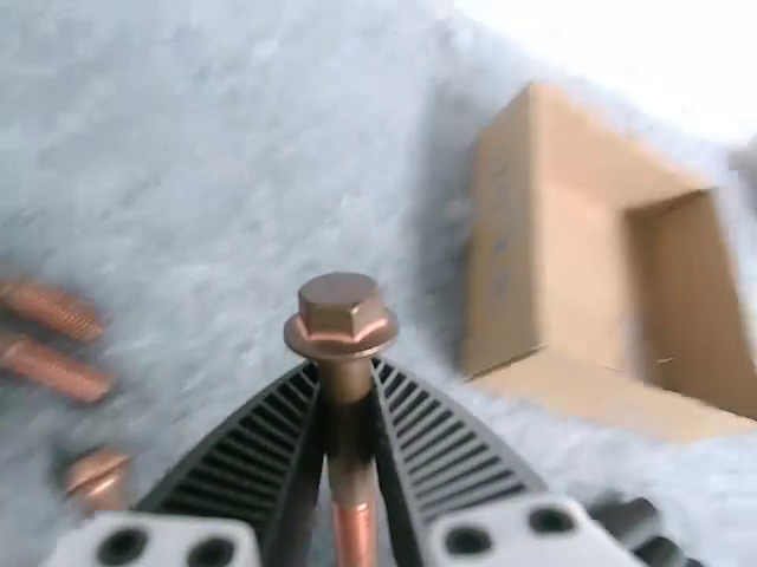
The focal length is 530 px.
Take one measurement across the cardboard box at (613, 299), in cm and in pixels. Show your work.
True span ≈ 16.1 cm
Endpoints: (607, 423), (623, 135)
Apparent span = √((623 - 607)² + (423 - 135)²) = 288 px
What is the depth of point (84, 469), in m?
0.15
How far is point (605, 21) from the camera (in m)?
0.38
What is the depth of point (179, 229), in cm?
20.9
